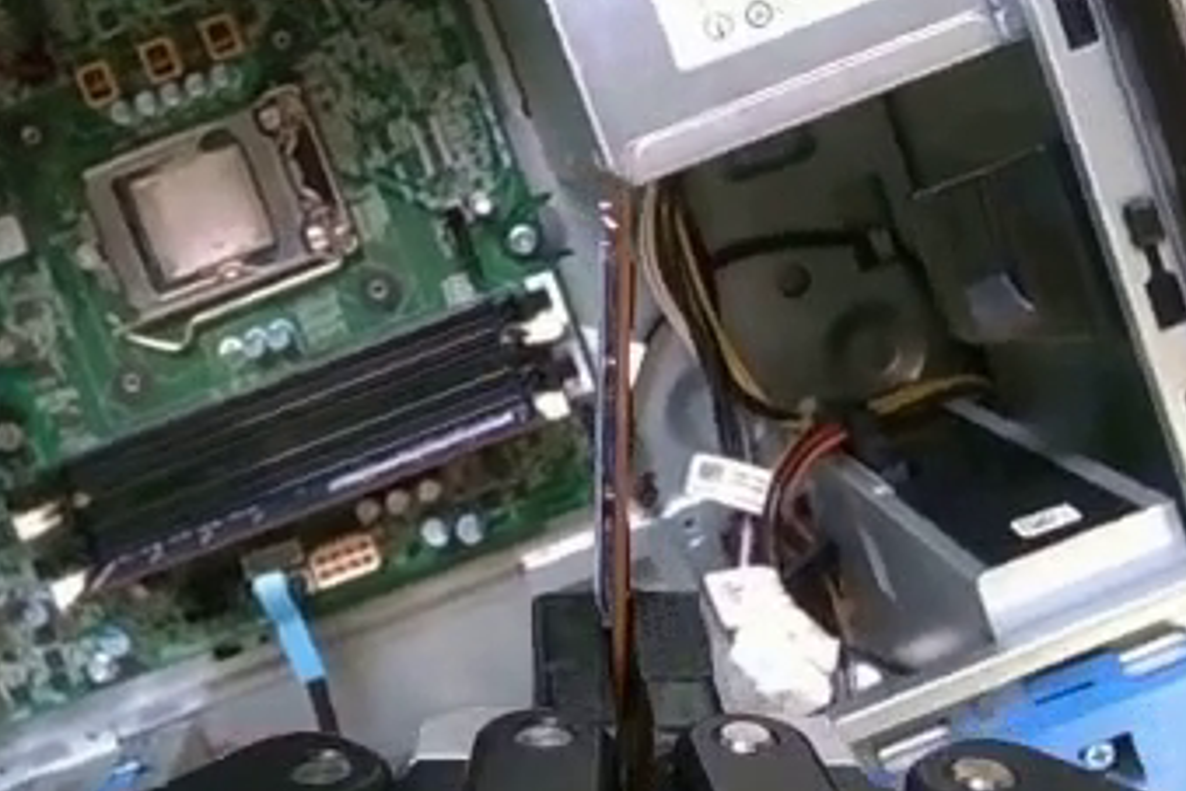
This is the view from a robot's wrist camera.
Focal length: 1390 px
<question>I'd like to know the width of the square processor socket at (229,211). Give it in mm. A rough figure will do. Answer in a sentence.</question>
<answer>For the square processor socket at (229,211), the width is 66 millimeters.</answer>
